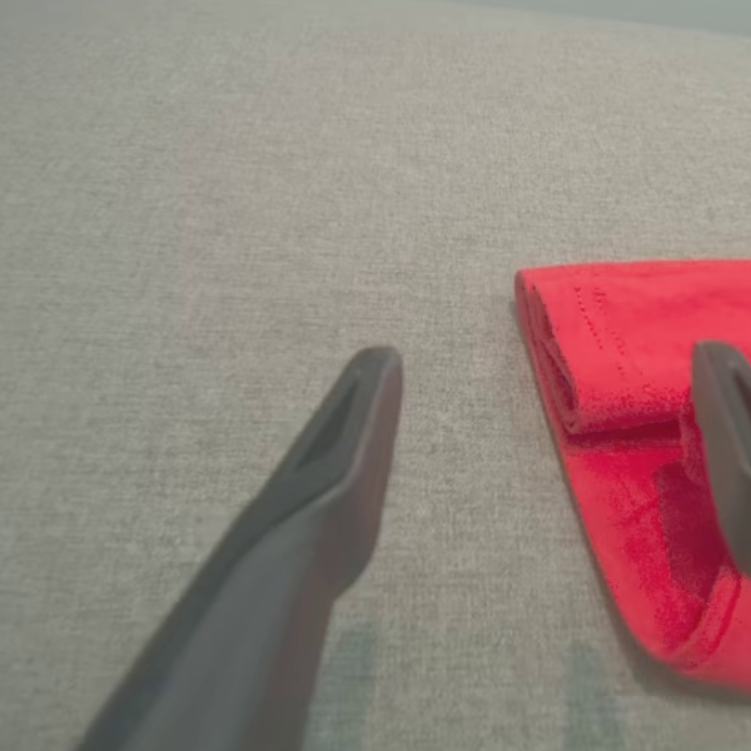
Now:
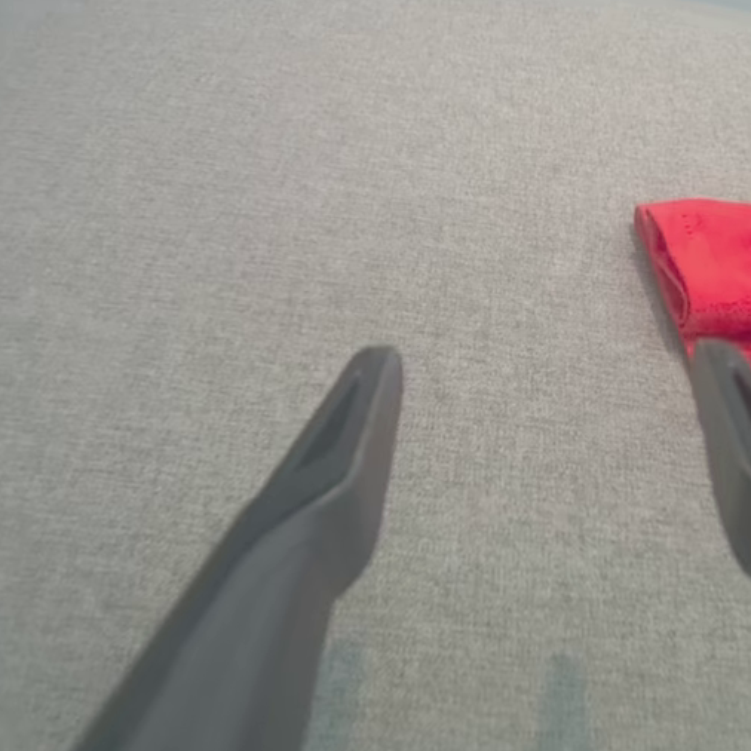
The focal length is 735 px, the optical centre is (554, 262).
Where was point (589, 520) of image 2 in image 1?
[531, 703]
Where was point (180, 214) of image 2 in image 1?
[14, 347]
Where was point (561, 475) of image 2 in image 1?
[494, 647]
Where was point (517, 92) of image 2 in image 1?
[423, 149]
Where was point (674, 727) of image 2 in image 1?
out of view
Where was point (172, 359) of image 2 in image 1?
out of view
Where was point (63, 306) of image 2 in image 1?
out of view
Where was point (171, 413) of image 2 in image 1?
out of view
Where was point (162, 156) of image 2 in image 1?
out of view
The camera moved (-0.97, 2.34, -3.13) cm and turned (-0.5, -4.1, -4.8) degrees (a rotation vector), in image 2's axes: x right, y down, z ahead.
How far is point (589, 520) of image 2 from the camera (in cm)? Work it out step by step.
Match in image 1: (531, 703)
Lens distortion: small
With the camera's turn undone = (531, 703) rotated by (0.5, 4.1, 4.8) degrees = (547, 692)
Shift in y = 692 − 520 = 172 px
Pixels from centre = 692 − 262 = 430 px
Depth = (focal length × move down − pixels from centre × move ahead) / shift = (735 × 2.34 − 430 × (-3.13)) / 172 = (1719.9 − (-1345.9)) / 172 = 3065.8 / 172 = 17.8 cm
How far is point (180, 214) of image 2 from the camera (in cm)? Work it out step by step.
Match in image 1: (14, 347)
Lens distortion: too large to triangulate
Estimated depth ≈ 22.1 cm
